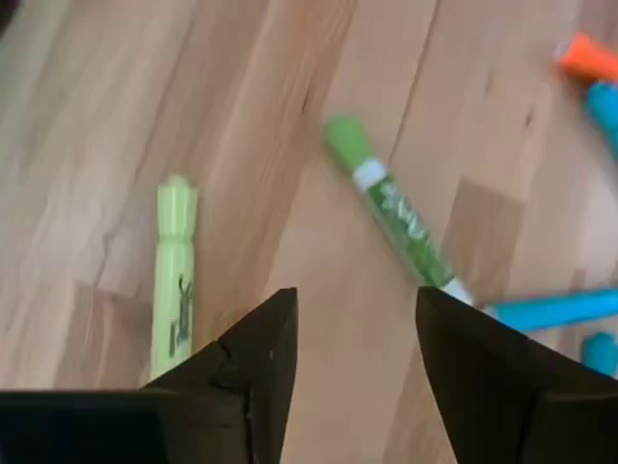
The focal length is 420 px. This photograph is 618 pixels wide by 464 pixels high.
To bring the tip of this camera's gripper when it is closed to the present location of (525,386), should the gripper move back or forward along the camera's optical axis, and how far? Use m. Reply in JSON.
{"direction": "back", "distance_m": 0.050}

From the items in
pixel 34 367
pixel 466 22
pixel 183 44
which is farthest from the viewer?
pixel 466 22

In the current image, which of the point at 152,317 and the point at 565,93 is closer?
the point at 152,317

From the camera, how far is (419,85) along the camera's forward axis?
0.234 metres

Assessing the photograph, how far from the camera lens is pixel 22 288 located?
189 mm

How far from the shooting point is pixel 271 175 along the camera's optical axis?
0.703ft

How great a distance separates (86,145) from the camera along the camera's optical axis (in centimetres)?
19.8

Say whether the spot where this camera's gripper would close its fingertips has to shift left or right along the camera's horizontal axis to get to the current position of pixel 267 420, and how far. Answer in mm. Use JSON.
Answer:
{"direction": "left", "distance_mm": 21}

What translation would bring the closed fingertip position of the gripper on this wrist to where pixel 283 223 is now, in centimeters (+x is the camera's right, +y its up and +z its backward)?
(-2.7, 2.4, -10.5)

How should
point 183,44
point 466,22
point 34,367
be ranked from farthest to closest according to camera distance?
1. point 466,22
2. point 183,44
3. point 34,367

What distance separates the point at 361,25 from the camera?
22.9cm

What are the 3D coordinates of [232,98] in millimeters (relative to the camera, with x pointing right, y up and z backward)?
(-39, 67, -212)

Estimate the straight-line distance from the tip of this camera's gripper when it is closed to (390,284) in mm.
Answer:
119

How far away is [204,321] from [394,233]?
0.343ft

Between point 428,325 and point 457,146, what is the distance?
0.549ft

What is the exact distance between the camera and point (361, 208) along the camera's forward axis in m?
0.223

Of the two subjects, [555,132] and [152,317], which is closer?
[152,317]

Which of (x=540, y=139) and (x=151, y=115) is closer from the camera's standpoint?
(x=151, y=115)

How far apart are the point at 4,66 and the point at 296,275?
0.165 m

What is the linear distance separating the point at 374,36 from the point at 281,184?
0.324ft

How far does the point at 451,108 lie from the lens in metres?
0.237

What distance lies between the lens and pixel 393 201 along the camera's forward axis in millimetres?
208

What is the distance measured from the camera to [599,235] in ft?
0.832

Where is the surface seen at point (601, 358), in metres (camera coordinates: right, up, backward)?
(0.169, -0.073, -0.232)

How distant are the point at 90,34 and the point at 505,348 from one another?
0.726ft

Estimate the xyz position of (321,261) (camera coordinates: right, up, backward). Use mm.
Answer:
(6, -15, -217)

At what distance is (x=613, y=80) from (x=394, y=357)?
0.700 feet
